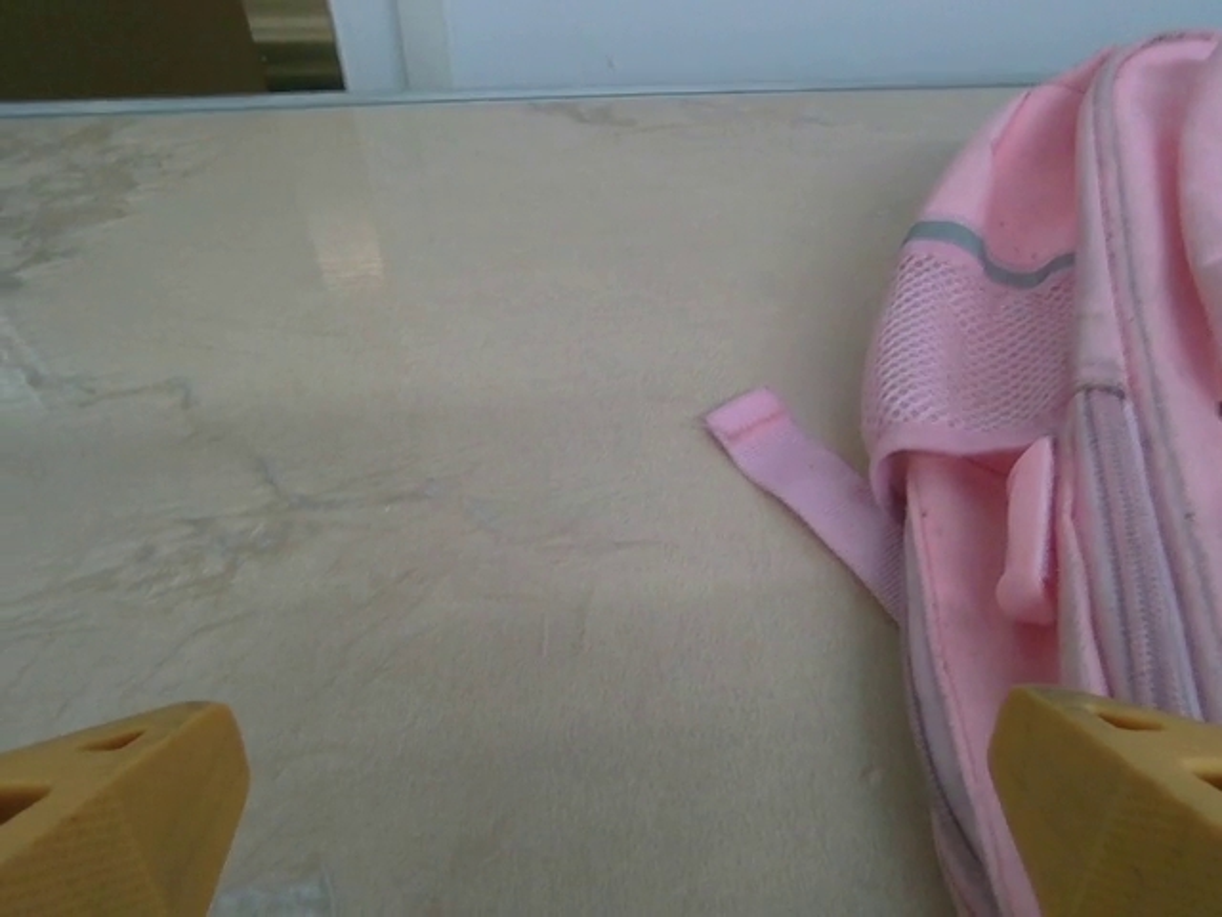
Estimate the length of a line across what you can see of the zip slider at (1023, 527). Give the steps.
True span ≈ 3.7 cm
Endpoints: (1023, 453), (1025, 622)
Span in pixels = √((1025 − 1023)² + (622 − 453)²) = 169 px
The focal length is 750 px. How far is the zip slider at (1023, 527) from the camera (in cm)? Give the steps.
Depth = focal length × true span / span in pixels = 750 × 3.7 / 169 = 16.4 cm
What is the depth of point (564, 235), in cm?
29.9
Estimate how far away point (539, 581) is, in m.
0.194
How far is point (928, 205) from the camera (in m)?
0.239
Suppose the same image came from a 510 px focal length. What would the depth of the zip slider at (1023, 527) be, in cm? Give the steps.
Depth = focal length × true span / span in pixels = 510 × 3.7 / 169 = 11.2 cm
